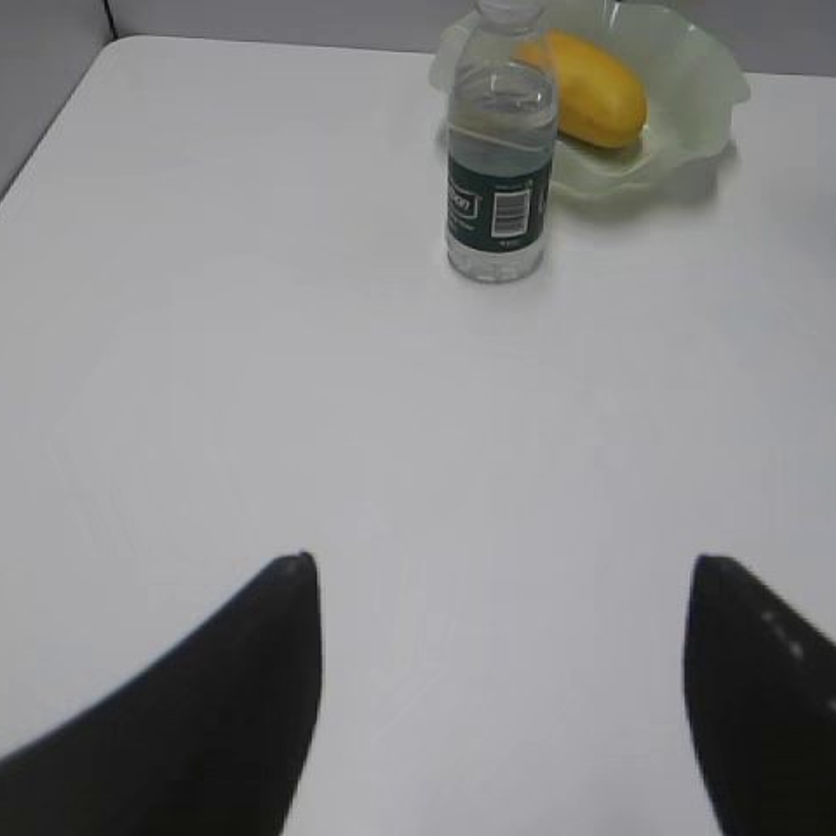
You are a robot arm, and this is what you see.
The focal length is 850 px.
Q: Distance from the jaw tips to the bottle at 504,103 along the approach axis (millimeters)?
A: 337 mm
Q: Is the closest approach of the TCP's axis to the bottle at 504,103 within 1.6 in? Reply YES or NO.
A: NO
